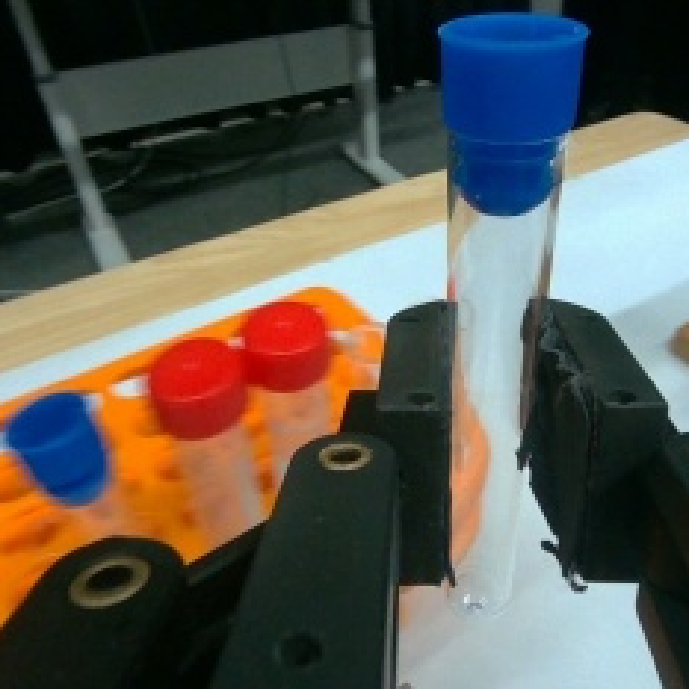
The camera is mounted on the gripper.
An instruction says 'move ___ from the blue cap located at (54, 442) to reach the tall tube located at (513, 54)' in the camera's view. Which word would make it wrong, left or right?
left
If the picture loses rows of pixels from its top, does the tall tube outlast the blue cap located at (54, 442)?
no
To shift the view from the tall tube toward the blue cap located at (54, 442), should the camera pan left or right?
left
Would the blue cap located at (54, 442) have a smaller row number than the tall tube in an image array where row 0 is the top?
no
